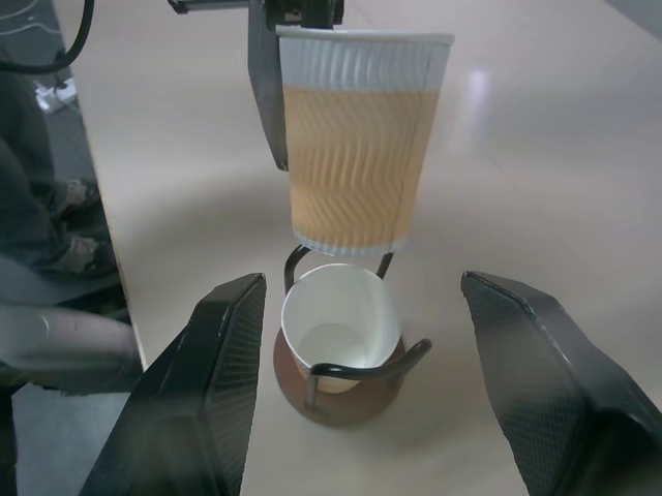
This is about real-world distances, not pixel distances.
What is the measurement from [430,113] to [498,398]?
10.7 centimetres

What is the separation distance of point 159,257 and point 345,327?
171 mm

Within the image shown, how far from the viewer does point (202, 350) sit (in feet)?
0.219

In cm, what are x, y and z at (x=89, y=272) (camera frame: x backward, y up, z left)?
(-109.5, -6.6, 63.4)

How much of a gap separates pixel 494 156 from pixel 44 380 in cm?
51.8

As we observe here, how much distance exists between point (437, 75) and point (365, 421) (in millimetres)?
238

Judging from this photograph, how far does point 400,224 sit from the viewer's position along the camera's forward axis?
0.583ft

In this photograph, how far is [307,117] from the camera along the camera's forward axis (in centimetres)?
15.0

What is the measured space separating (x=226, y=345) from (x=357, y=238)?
11.2 centimetres

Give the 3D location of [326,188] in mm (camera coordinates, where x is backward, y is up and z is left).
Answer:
(-164, 24, 0)

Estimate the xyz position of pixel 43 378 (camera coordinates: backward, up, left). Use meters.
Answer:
(-0.403, -0.130, 0.279)

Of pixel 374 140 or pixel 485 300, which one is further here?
pixel 374 140

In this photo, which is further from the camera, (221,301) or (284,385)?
(284,385)

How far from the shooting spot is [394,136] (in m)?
0.151

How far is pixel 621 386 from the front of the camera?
0.060 meters

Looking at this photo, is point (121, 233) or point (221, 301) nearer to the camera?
point (221, 301)

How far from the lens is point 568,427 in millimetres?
62

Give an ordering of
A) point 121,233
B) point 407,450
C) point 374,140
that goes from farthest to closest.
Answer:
point 121,233
point 407,450
point 374,140

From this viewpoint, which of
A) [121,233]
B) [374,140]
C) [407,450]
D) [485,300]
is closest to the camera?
[485,300]

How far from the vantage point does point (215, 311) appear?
76 mm

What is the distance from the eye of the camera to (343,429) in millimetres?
290

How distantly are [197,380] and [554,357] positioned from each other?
0.184 feet

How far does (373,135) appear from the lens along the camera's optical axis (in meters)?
0.149
